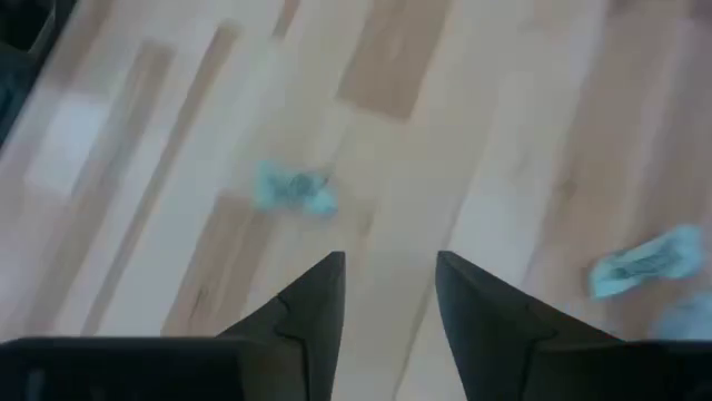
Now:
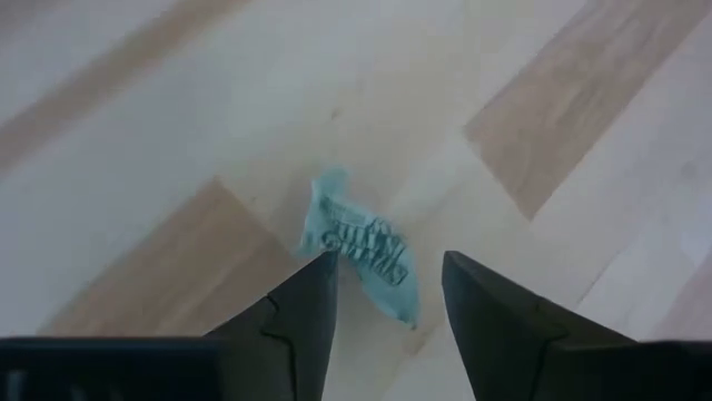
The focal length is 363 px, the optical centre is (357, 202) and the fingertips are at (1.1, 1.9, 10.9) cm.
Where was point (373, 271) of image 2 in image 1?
[305, 195]
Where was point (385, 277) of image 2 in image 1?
[311, 194]
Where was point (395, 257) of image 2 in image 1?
[312, 184]
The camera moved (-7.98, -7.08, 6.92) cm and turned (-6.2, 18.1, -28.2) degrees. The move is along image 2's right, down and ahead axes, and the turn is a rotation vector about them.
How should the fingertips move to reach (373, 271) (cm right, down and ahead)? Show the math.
Match in image 1: (305, 195)
Lens distortion: small
Corrected for the turn = (305, 195) rotated by (6.2, -18.1, 28.2) degrees = (203, 98)
Shift in y = 98 - 271 = -173 px
Pixels from centre = 98 - 202 = -104 px
Depth = (focal length * move down - pixels from centre * move ahead) / shift = (363 * (-7.08) - (-104) * 6.92) / (-173) = (-2570.04 - (-719.68)) / (-173) = -1850.36 / (-173) = 10.7 cm
Right of the camera = (x - centre x) * depth / focal length = (373 - 357) * 10.7 / 363 = 0.5 cm
Down from the camera = (y - centre y) * depth / focal length = (271 - 202) * 10.7 / 363 = 2.0 cm
From the fingertips = (right, down, depth) - fingertips = (0.5, 2.0, 10.7) - (1.1, 1.9, 10.9) = (-0.6, 0.1, -0.2) cm
Would closing now pinch that exact spot? yes
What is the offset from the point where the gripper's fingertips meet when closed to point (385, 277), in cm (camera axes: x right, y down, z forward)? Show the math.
Match in image 1: (311, 194)
Lens distortion: small
Corrected for the turn = (311, 194) rotated by (6.2, -18.1, 28.2) degrees = (210, 100)
Shift in y = 100 - 277 = -177 px
Pixels from centre = 100 - 202 = -102 px
Depth = (focal length * move down - pixels from centre * move ahead) / shift = (363 * (-7.08) - (-102) * 6.92) / (-177) = (-2570.04 - (-705.84)) / (-177) = -1864.2 / (-177) = 10.5 cm
Right of the camera = (x - centre x) * depth / focal length = (385 - 357) * 10.5 / 363 = 0.8 cm
Down from the camera = (y - centre y) * depth / focal length = (277 - 202) * 10.5 / 363 = 2.2 cm
From the fingertips = (right, down, depth) - fingertips = (0.8, 2.2, 10.5) - (1.1, 1.9, 10.9) = (-0.3, 0.3, -0.4) cm
Would closing now pinch that exact spot? yes
